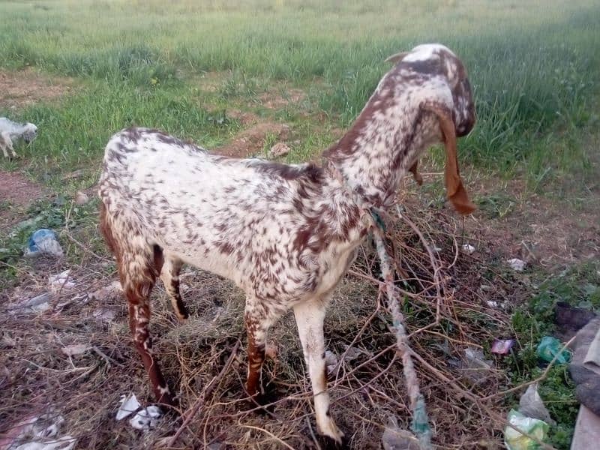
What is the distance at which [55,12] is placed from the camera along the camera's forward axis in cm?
734

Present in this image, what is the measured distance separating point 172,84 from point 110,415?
17.6 ft

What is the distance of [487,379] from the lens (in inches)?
117

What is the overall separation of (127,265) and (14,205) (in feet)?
9.02

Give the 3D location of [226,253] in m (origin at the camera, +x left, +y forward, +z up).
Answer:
(0.33, 2.51, -0.13)

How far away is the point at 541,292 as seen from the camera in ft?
11.9

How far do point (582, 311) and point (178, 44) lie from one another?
5.89 meters

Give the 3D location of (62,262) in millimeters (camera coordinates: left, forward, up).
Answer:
(1735, 4051, -277)

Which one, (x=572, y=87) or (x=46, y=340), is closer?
(x=46, y=340)

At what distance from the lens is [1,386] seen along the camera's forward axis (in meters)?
2.94

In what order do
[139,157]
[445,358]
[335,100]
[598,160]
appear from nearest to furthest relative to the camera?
[139,157] < [445,358] < [598,160] < [335,100]

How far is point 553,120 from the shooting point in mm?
4691

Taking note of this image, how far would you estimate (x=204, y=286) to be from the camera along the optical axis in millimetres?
3801

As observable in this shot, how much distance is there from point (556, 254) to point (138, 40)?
5949 mm

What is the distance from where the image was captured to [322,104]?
6051 millimetres

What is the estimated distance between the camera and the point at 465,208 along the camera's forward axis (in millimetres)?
2168

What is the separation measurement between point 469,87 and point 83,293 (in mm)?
2789

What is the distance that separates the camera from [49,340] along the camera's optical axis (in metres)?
3.23

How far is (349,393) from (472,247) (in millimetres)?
1882

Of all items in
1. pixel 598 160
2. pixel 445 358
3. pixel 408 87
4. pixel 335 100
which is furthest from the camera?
pixel 335 100

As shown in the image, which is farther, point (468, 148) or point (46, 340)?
point (468, 148)

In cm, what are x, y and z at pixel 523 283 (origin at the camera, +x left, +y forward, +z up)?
(-153, 379, -40)

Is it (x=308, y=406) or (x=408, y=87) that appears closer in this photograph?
(x=408, y=87)
